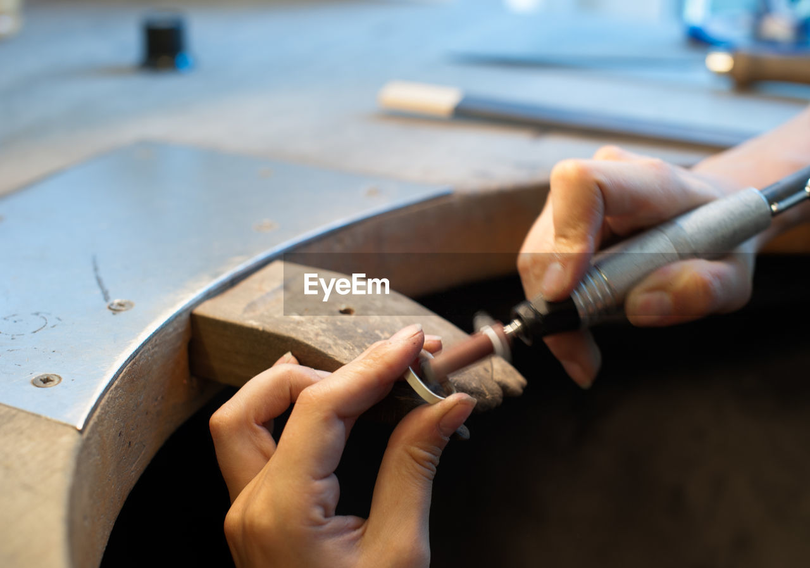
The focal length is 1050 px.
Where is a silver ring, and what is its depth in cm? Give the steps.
Position in the image: (428, 387)
Endpoints: (408, 367), (444, 399)
Span in pixels = √((444 - 408)² + (399 - 367)²) = 48 px
Physical span ≈ 1.8 cm
Depth = focal length × physical span / span in pixels = 1050 × 1.8 / 48 = 39.4 cm
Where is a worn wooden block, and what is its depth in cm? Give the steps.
Position in the image: (318, 339)
Endpoints: (192, 316), (523, 377)
Span in pixels = √((523 - 192)² + (377 - 316)²) = 337 px
Physical span ≈ 13.6 cm
Depth = focal length × physical span / span in pixels = 1050 × 13.6 / 337 = 42.4 cm
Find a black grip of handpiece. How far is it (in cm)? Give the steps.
Position in the image: (545, 318)
Endpoints: (512, 316), (578, 313)
Span in pixels = √((578 - 512)² + (316 - 313)²) = 66 px
Physical span ≈ 2.6 cm
Depth = focal length × physical span / span in pixels = 1050 × 2.6 / 66 = 41.4 cm
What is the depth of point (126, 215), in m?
0.50
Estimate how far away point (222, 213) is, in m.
0.51
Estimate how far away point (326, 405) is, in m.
0.37
